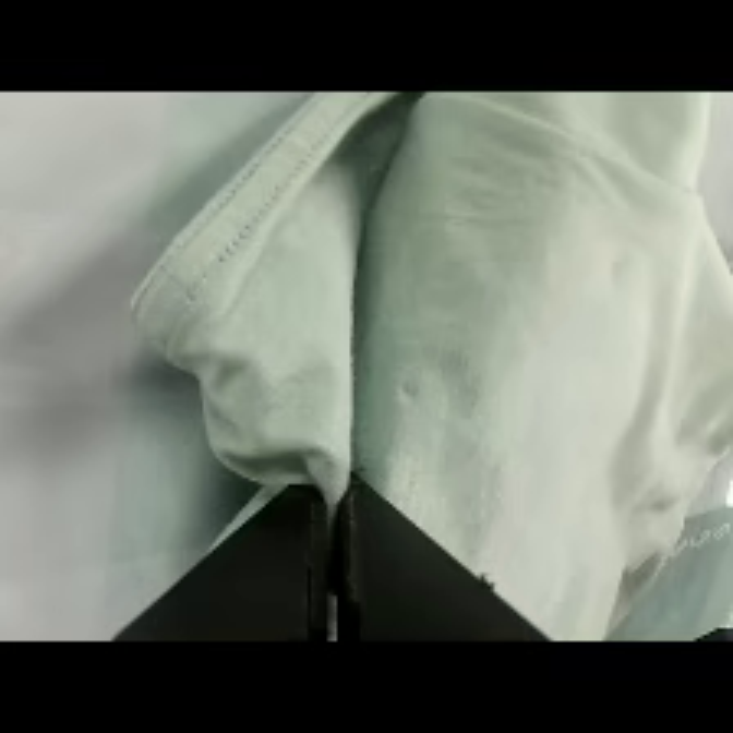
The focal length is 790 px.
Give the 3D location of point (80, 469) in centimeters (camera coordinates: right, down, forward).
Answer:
(-5.8, 2.0, 17.4)

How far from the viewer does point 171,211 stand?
174mm

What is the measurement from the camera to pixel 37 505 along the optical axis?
0.169 m

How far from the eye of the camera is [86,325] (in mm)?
167

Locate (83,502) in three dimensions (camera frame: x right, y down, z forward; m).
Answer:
(-0.058, 0.028, 0.176)

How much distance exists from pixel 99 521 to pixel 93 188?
0.245 ft

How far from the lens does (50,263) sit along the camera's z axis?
0.158 metres

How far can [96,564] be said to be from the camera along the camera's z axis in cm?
18.2

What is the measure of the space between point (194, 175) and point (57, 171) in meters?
0.031

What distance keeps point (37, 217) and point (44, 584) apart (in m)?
0.080

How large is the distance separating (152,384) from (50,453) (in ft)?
0.088

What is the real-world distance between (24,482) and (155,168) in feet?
0.238

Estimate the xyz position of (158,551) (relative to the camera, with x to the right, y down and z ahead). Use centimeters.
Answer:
(-4.5, 4.2, 19.3)

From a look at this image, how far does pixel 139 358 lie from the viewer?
177 mm

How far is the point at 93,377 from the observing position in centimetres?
17.1

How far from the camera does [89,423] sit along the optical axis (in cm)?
17.3

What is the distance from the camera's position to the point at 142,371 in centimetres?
17.8

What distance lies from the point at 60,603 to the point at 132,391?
0.051 m
